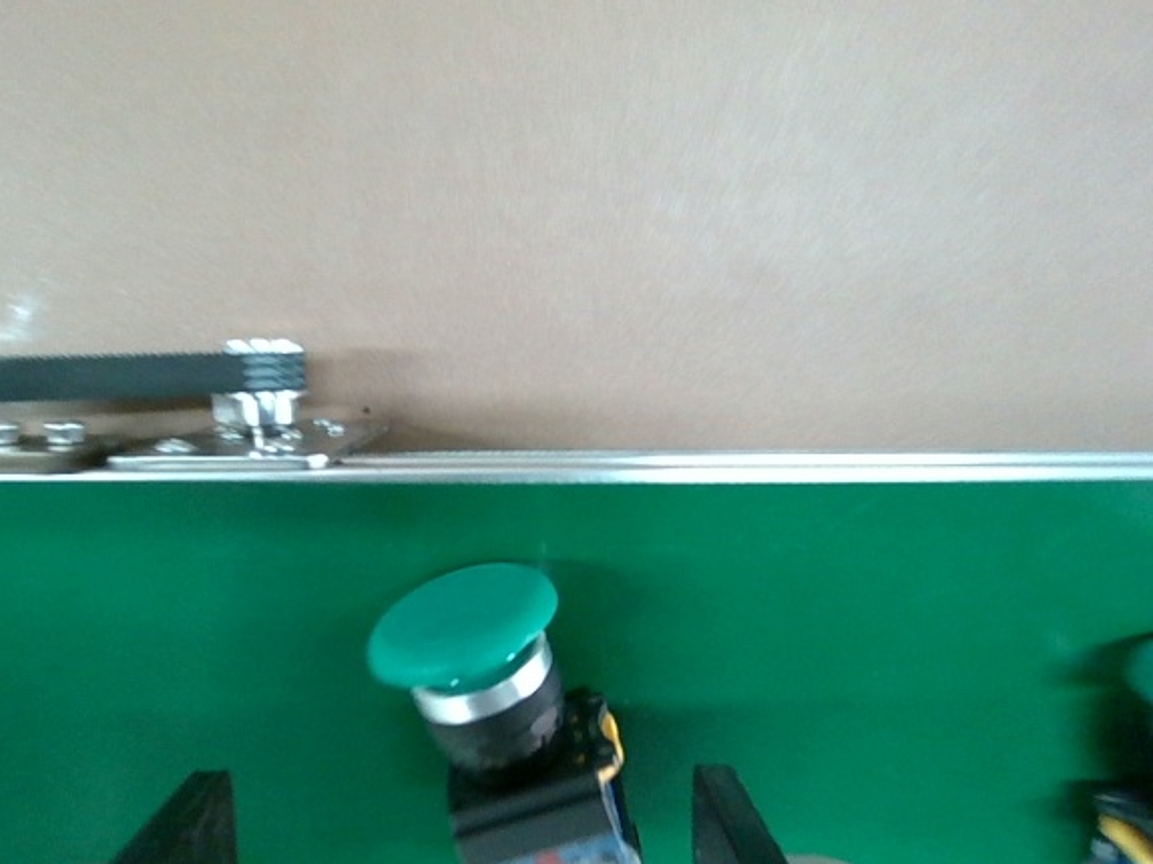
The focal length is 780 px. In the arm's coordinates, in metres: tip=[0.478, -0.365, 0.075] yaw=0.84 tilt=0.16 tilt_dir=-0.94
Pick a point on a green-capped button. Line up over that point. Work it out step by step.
Green-capped button: pixel (501, 744)
Where the gripper would land: (467, 785)
Offset right in the image ≈ 0.008 m
Offset up in the image ≈ 0.015 m
Image right, in the arm's axes = (cos(yaw), sin(yaw)) = (cos(0.84), sin(0.84)) = (0.667, 0.745)
Image up, in the arm's axes = (-sin(yaw), cos(yaw)) = (-0.745, 0.667)
Move = offset right · image right + offset up · image up = 0.008 · (0.667, 0.745) + 0.015 · (-0.745, 0.667) = (-0.006, 0.016) m
Target = tip + move = (0.478, -0.365) + (-0.006, 0.016) = (0.472, -0.349) m
Distance to move = √((-0.006)² + 0.016²) = 0.017 m
Lined up before the move (within 0.02 m)? 0.017 < 0.02, so yes
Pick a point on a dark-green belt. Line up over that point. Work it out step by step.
Dark-green belt: pixel (109, 643)
Where the gripper would land: (467, 785)
Offset right in the image ≈ -0.083 m
Offset up in the image ≈ 0.025 m
Image right, in the arm's axes = (cos(yaw), sin(yaw)) = (cos(0.84), sin(0.84)) = (0.667, 0.745)
Image up, in the arm's axes = (-sin(yaw), cos(yaw)) = (-0.745, 0.667)
Move = offset right · image right + offset up · image up = -0.083 · (0.667, 0.745) + 0.025 · (-0.745, 0.667) = (-0.074, -0.045) m
Target = tip + move = (0.478, -0.365) + (-0.074, -0.045) = (0.404, -0.410) m
Distance to move = √((-0.074)² + (-0.045)²) = 0.087 m
Lined up before the move (within 0.02 m)? 0.087 ≥ 0.02, so no
